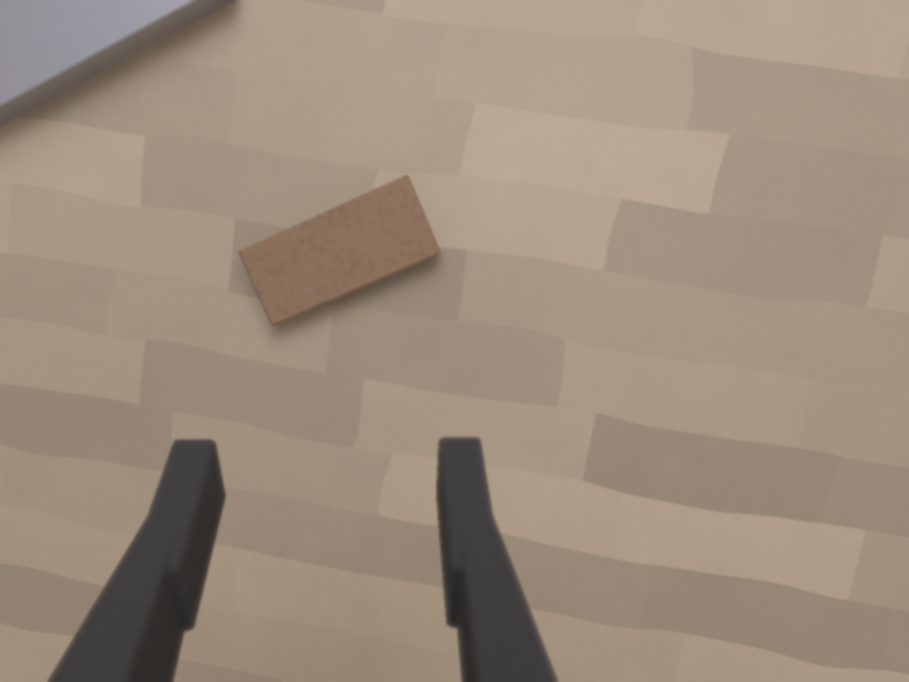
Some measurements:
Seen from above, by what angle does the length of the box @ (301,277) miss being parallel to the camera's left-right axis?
23 deg

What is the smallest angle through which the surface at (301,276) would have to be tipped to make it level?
0 deg

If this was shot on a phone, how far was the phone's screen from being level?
8 deg

